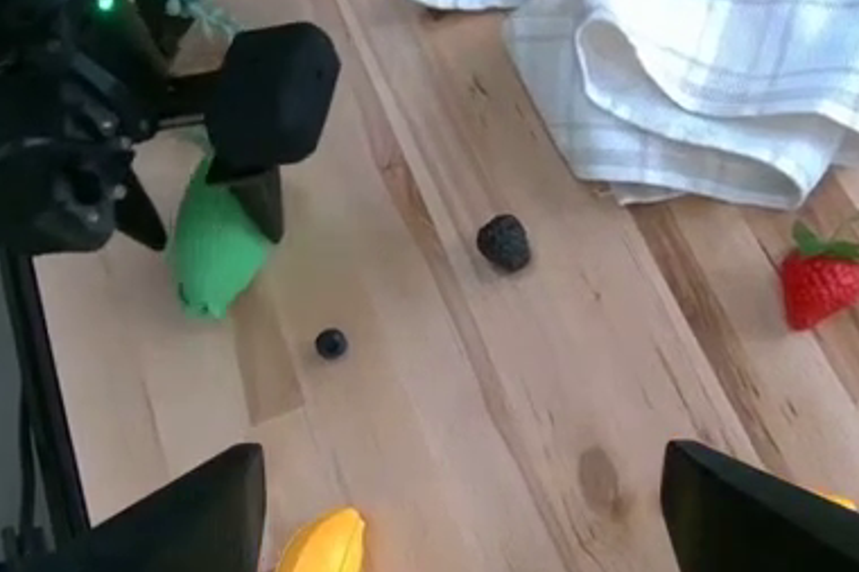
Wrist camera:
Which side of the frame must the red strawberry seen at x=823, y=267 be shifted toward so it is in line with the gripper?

left

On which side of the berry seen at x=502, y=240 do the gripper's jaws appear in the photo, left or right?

left

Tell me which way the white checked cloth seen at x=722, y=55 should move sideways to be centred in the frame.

left

